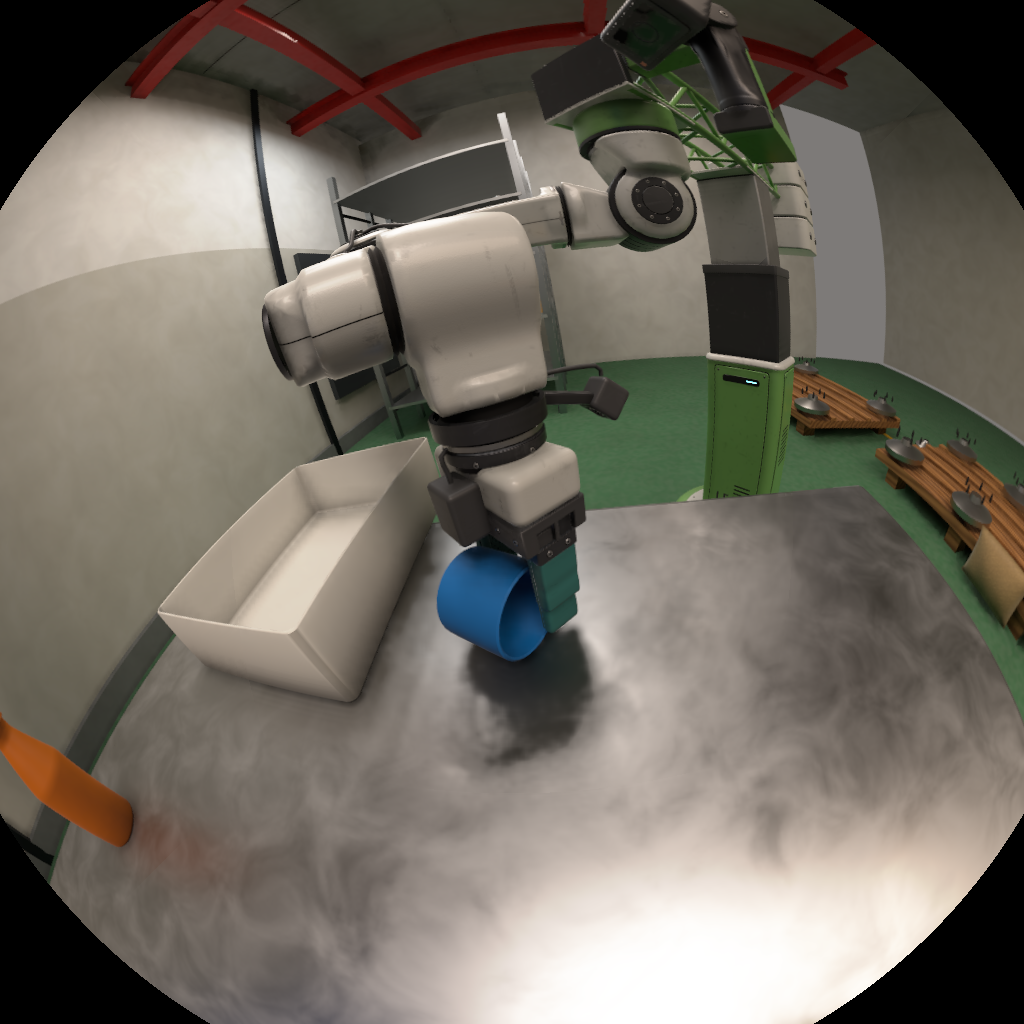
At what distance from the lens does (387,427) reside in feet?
14.332

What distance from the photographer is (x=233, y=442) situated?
7.780ft

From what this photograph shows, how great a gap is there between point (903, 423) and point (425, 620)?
456.4 cm

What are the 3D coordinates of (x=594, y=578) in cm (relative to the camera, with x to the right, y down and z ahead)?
(7.3, 5.9, 30.7)

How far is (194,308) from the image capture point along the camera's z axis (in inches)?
69.56

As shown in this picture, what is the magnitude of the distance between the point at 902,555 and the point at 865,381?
5927 millimetres

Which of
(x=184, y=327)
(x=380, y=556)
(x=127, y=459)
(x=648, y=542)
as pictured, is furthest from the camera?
(x=184, y=327)

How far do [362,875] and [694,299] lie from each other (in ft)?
20.773

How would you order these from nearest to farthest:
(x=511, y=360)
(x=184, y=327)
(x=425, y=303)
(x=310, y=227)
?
(x=425, y=303), (x=511, y=360), (x=184, y=327), (x=310, y=227)

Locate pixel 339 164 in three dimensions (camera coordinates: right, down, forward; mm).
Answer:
(-2609, -5256, 3116)

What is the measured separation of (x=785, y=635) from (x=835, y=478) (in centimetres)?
237.1

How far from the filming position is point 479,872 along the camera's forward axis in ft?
0.407

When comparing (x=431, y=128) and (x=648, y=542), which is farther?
(x=431, y=128)

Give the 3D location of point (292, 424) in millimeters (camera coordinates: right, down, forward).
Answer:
(-2232, -890, 3099)

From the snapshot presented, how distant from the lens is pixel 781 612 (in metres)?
0.222

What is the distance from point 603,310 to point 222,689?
19.387ft

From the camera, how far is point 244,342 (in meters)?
2.384

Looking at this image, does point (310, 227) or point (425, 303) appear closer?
point (425, 303)

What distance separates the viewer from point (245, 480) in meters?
2.507

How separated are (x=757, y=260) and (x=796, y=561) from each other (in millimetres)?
640

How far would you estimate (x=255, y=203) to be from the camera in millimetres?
2033

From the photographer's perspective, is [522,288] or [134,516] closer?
[522,288]

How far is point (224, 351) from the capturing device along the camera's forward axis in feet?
7.137
